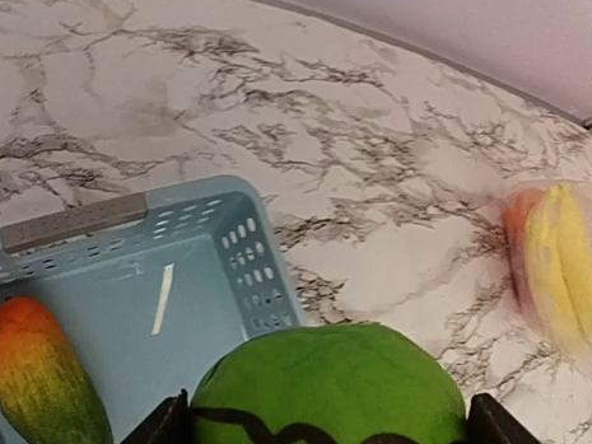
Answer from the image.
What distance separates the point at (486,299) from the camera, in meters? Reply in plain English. About 0.422 m from the camera.
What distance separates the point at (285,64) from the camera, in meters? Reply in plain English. About 0.390 m from the camera.
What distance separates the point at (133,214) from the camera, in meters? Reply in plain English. About 0.214 m from the camera.
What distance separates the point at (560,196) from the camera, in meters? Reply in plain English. About 0.370 m from the camera.
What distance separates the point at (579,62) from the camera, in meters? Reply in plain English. About 0.522 m from the camera.
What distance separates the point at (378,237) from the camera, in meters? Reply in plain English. About 0.382 m from the camera.
